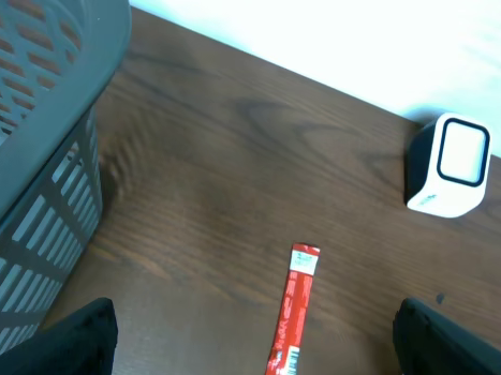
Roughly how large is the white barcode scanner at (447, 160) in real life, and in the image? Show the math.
Physical span: about 13.9 cm
Edges: (440, 215), (453, 114)
Span in pixels = sqrt((453 - 440)^2 + (215 - 114)^2) = 102 px
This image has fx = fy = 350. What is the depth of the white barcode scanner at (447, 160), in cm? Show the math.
Distance from the camera = focal length * physical span / span in pixels = 350 * 13.9 / 102 = 47.7 cm
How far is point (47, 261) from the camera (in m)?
0.273
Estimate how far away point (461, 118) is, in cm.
46.1
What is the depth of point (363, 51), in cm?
47.9
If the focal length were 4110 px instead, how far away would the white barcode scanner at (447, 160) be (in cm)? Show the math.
Distance from the camera = focal length * physical span / span in pixels = 4110 * 13.9 / 102 = 560.1 cm
